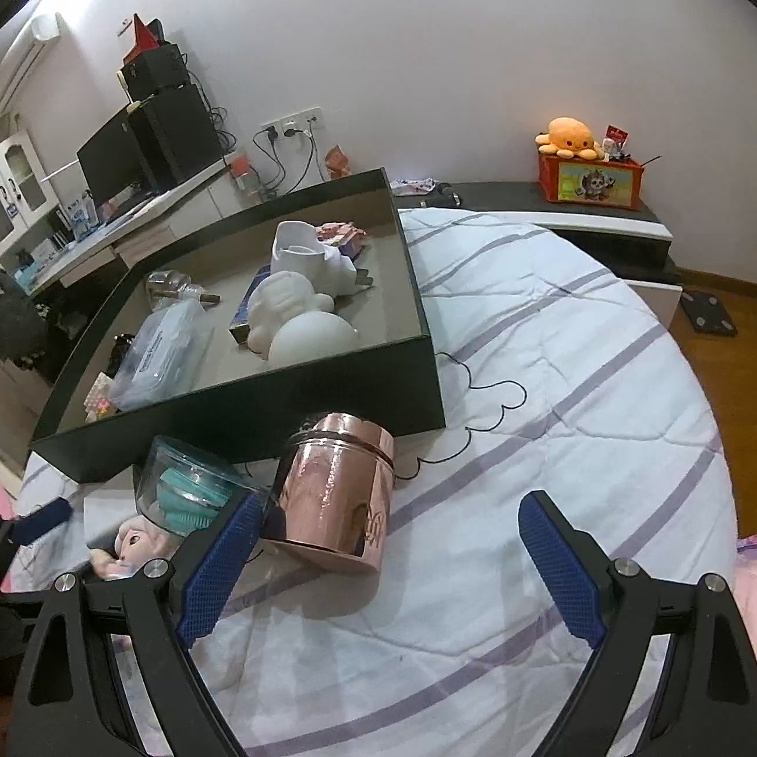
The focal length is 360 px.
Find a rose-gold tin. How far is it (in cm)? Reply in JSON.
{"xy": [337, 495], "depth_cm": 11.1}
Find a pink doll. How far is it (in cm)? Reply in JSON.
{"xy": [133, 542], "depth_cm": 11.9}
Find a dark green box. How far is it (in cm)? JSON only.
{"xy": [255, 408], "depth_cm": 13.5}
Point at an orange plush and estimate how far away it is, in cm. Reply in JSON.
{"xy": [570, 134], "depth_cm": 70.4}
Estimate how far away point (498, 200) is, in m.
0.943
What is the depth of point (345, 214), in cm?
28.2
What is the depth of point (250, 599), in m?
0.126
